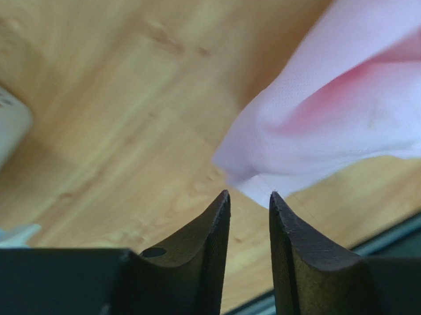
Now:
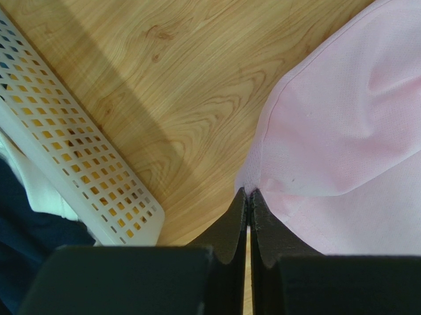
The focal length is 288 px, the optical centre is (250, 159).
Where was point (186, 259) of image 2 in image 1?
on the gripper
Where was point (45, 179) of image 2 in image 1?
out of view
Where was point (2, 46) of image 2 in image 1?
out of view
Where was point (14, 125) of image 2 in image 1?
out of view
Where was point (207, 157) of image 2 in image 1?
[52, 33]
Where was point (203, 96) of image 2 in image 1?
out of view
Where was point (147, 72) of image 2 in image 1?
out of view
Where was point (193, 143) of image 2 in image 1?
[31, 18]
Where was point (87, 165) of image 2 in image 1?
out of view
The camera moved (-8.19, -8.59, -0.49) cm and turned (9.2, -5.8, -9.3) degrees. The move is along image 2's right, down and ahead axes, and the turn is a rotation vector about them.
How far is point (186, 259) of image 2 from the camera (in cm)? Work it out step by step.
In image 1: it moves with the camera, so can't triangulate
Estimated depth ≈ 3.2 cm
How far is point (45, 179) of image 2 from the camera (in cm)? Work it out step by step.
In image 1: out of view, so can't triangulate
Estimated depth ≈ 19.1 cm
